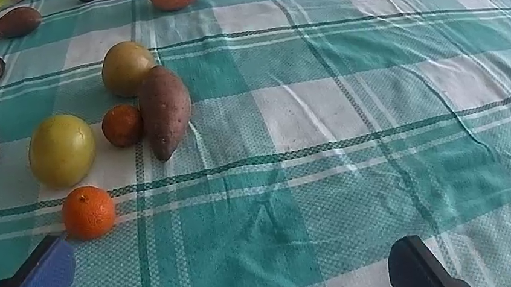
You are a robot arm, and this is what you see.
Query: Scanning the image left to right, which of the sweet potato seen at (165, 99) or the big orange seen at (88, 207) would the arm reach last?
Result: The sweet potato.
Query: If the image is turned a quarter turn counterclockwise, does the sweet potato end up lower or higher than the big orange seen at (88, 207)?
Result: Higher.
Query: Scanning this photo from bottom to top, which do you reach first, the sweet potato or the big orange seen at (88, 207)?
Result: The big orange.
